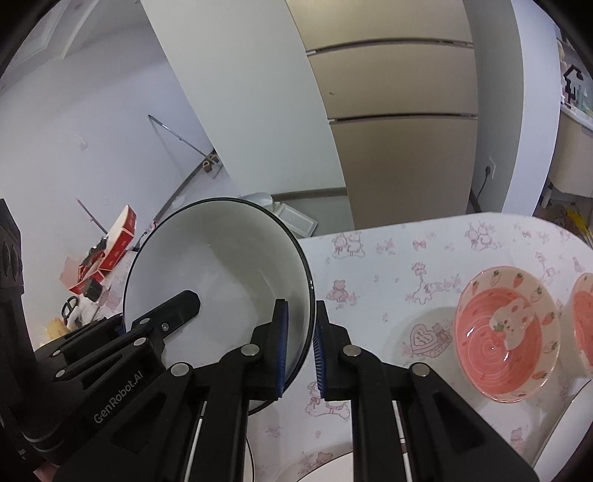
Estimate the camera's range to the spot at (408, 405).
Estimated at 5.5 centimetres.

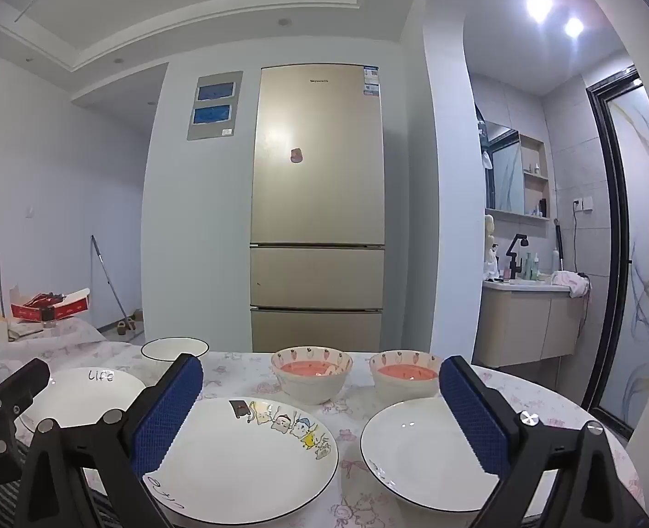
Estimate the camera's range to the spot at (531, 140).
Estimated at 146.8 centimetres.

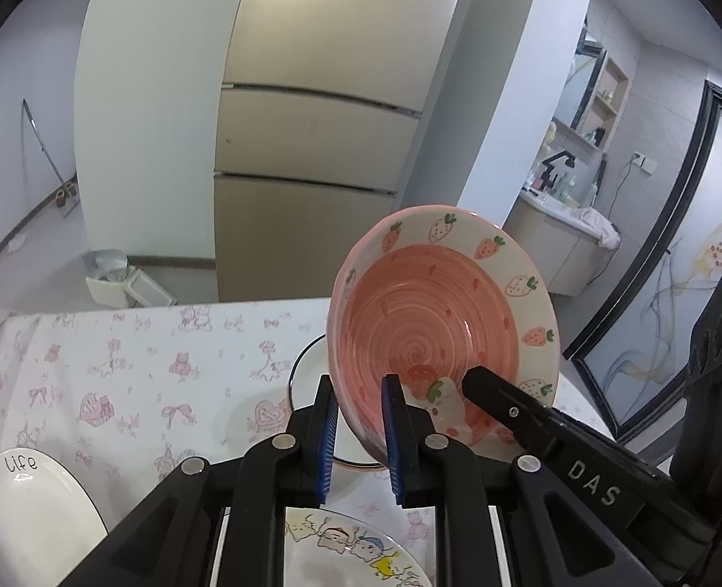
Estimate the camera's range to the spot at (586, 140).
Estimated at 118.1 centimetres.

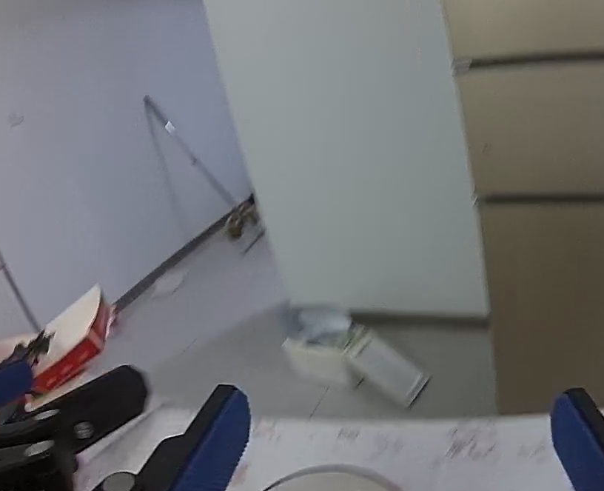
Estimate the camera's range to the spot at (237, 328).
Estimated at 205.7 centimetres.

